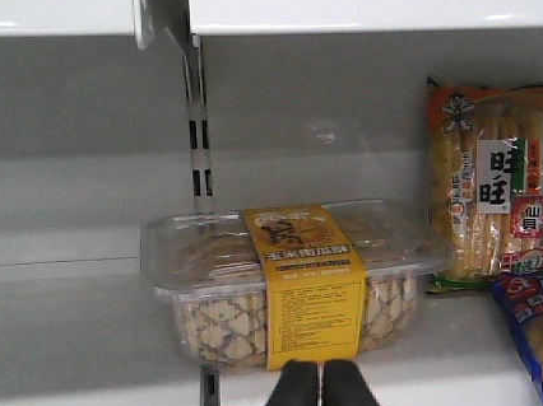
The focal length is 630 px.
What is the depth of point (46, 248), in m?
0.637
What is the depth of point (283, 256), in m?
0.481
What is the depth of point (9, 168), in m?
0.599
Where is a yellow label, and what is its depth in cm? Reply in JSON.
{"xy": [314, 269], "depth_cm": 46.5}
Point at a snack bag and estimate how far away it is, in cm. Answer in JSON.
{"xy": [487, 187], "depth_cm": 60.5}
